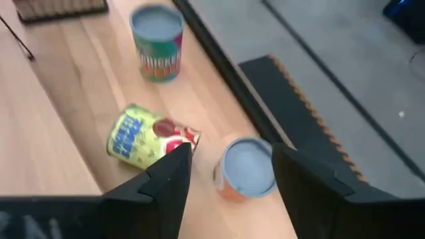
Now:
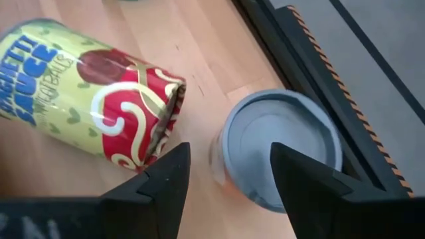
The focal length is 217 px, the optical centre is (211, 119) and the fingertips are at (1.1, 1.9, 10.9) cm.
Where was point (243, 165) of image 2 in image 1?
[234, 175]
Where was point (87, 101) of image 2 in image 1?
[158, 146]
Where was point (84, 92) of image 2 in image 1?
[157, 141]
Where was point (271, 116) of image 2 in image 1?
[247, 151]
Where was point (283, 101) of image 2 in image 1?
[254, 143]
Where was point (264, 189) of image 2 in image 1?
[248, 184]
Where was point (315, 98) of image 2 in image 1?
[272, 141]
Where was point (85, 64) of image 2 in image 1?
[156, 127]
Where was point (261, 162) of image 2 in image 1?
[243, 174]
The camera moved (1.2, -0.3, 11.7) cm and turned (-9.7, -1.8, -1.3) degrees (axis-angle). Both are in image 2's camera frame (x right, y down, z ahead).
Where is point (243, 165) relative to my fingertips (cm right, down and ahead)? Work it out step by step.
Same point in image 1: (234, 175)
Lens distortion: small
Without the rotation = (234, 175) rotated by (9.7, 1.8, 1.3) degrees = (239, 138)
Shift in y = 138 - 165 = -27 px
Pixels from centre = 138 - 119 = 19 px
Depth = (focal length × move down - pixels from centre × move ahead) / shift = (217 × (-0.3) - 19 × 11.7) / (-27) = (-65.1 - 222.3) / (-27) = -287.4 / (-27) = 10.6 cm
Right of the camera = (x - centre x) × depth / focal length = (243 - 211) × 10.6 / 217 = 1.6 cm
Down from the camera = (y - centre y) × depth / focal length = (165 - 119) × 10.6 / 217 = 2.2 cm
From the fingertips = (right, down, depth) - fingertips = (1.6, 2.2, 10.6) - (1.1, 1.9, 10.9) = (0.5, 0.3, -0.3) cm
Between the fingers? yes
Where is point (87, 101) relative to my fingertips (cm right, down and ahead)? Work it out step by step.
Same point in image 1: (158, 146)
Lens distortion: small
Without the rotation = (158, 146) rotated by (9.7, 1.8, 1.3) degrees = (165, 108)
Shift in x = 165 - 87 = 78 px
Pixels from centre = 165 - 211 = -46 px
Depth = (focal length × move right - pixels from centre × move ahead) / shift = (217 × 1.2 - (-46) × 11.7) / 78 = (260.4 - (-538.2)) / 78 = 798.6 / 78 = 10.2 cm
Right of the camera = (x - centre x) × depth / focal length = (87 - 211) × 10.2 / 217 = -5.8 cm
Down from the camera = (y - centre y) × depth / focal length = (101 - 119) × 10.2 / 217 = -0.8 cm
From the fingertips = (right, down, depth) - fingertips = (-5.8, -0.8, 10.2) - (1.1, 1.9, 10.9) = (-6.9, -2.7, -0.7) cm
Between the fingers? no
